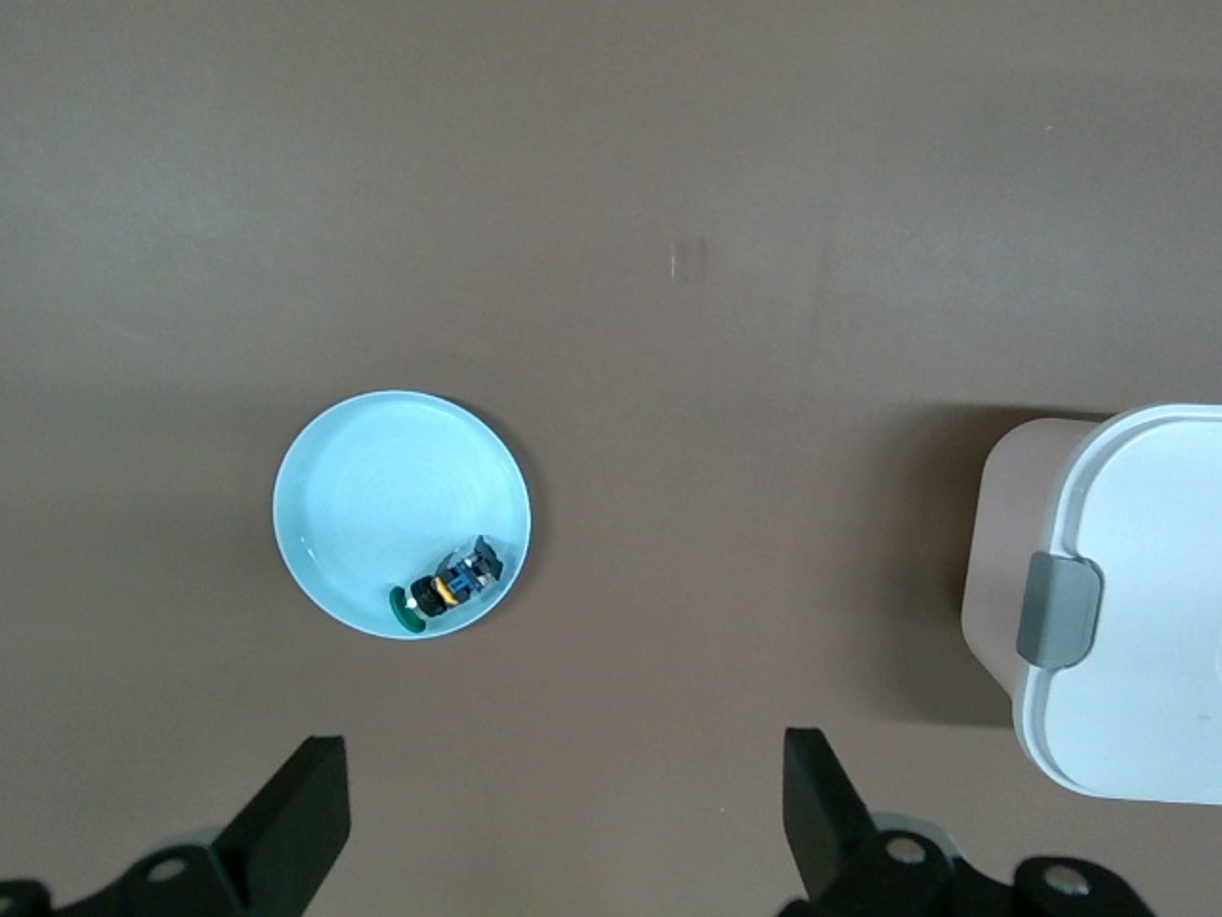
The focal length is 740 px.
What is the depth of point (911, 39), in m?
0.490
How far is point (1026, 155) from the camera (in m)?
0.505
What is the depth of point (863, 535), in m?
0.555
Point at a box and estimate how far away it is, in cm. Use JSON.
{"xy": [1144, 612], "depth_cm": 40.2}
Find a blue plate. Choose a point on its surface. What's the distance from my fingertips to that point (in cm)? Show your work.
Where the fingertips would meet: pixel (570, 746), depth ≈ 16.4 cm
Blue plate: pixel (363, 497), depth ≈ 54.7 cm
Ahead = object depth − fingertip depth = 54.7 − 16.4 = 38.3 cm
Right of the fingertips ≈ -17.7 cm
Down from the fingertips ≈ -3.9 cm
Straight-line distance = √(ahead² + right² + down²) = √(38.3² + (-17.7)² + (-3.9)²) = 42.4 cm
